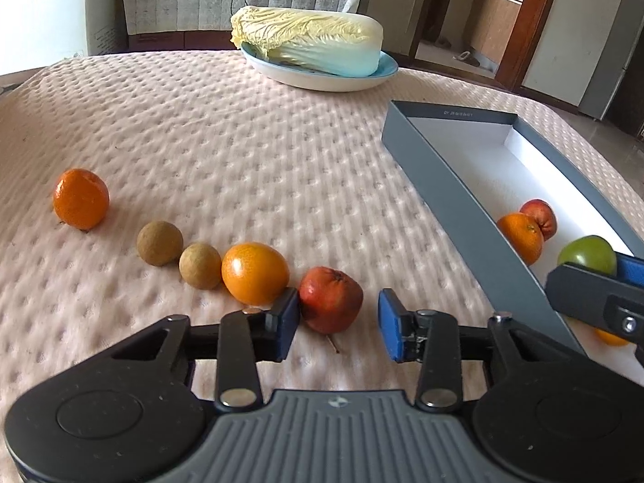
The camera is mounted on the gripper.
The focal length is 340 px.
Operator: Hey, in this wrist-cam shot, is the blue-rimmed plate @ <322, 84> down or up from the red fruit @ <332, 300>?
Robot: up
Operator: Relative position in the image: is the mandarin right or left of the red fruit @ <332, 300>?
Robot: left
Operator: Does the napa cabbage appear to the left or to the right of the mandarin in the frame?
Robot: right
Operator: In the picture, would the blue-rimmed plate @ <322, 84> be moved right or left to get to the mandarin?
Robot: left
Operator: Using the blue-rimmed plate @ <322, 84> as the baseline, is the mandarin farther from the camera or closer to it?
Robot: closer
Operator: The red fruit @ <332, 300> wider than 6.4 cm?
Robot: No.
